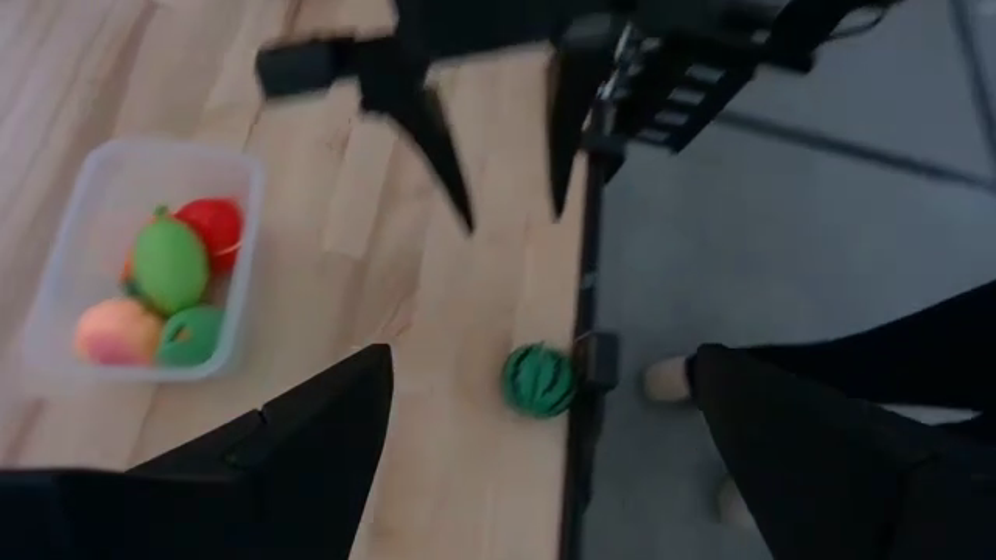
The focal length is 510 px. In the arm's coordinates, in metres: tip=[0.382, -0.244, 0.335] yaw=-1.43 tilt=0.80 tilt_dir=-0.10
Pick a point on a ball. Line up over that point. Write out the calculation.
Ball: pixel (536, 378)
Where the gripper would land: (419, 473)
Error right in the picture ≈ 0.084 m
Error up in the picture ≈ 0.069 m
Picture right, in the arm's axes = (cos(yaw), sin(yaw)) = (cos(-1.43), sin(-1.43)) = (0.140, -0.990)
Picture up, in the arm's axes = (-sin(yaw), cos(yaw)) = (0.990, 0.140)
Move = error right · picture right + error up · picture up = 0.084 · (0.140, -0.990) + 0.069 · (0.990, 0.140) = (0.080, -0.073) m
Goal = tip + move = (0.382, -0.244) + (0.080, -0.073) = (0.462, -0.317) m
Distance to move = √(0.080² + (-0.073)²) = 0.108 m
Lined up to begin with (within 0.02 m)? 0.108 ≥ 0.02, so no
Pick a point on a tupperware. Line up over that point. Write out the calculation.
Tupperware: pixel (131, 187)
Where the gripper would land: (419, 473)
Error right in the picture ≈ -0.248 m
Error up in the picture ≈ 0.206 m
Picture right, in the arm's axes = (cos(yaw), sin(yaw)) = (cos(-1.43), sin(-1.43)) = (0.140, -0.990)
Picture up, in the arm's axes = (-sin(yaw), cos(yaw)) = (0.990, 0.140)
Move = error right · picture right + error up · picture up = -0.248 · (0.140, -0.990) + 0.206 · (0.990, 0.140) = (0.169, 0.274) m
Goal = tip + move = (0.382, -0.244) + (0.169, 0.274) = (0.551, 0.030) m
Distance to move = √(0.169² + 0.274²) = 0.322 m
Lined up to begin with (within 0.02 m)? 0.322 ≥ 0.02, so no
